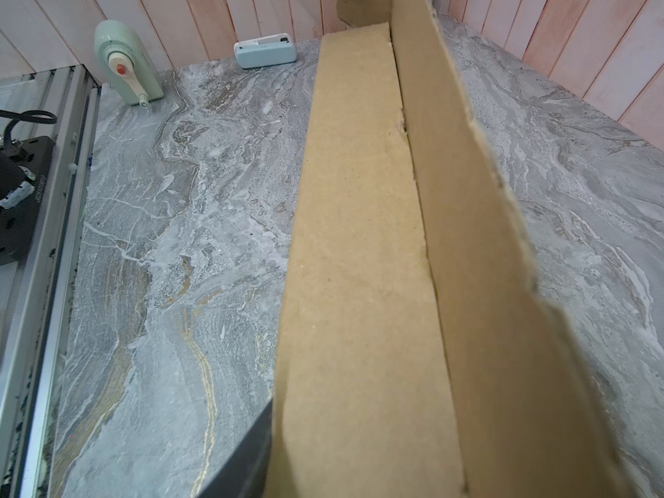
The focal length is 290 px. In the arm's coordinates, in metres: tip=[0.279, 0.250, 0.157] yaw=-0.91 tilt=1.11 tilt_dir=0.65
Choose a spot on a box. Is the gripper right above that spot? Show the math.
Box: pixel (436, 395)
Spot straight below the gripper: (360, 437)
Gap right in the picture ≈ 0.018 m
Gap up in the picture ≈ -0.004 m
Picture right, in the arm's axes = (cos(yaw), sin(yaw)) = (cos(-0.91), sin(-0.91)) = (0.614, -0.790)
Picture up, in the arm's axes = (-sin(yaw), cos(yaw)) = (0.790, 0.614)
Move = gap right × picture right + gap up × picture up = 0.018 × (0.614, -0.790) + (-0.004) × (0.790, 0.614) = (0.008, -0.017) m
Goal = tip + move = (0.279, 0.250) + (0.008, -0.017) = (0.287, 0.233) m
Length of the move = √(0.008² + (-0.017)²) = 0.019 m
Lined up (within 0.02 m)? 0.019 < 0.02, so yes
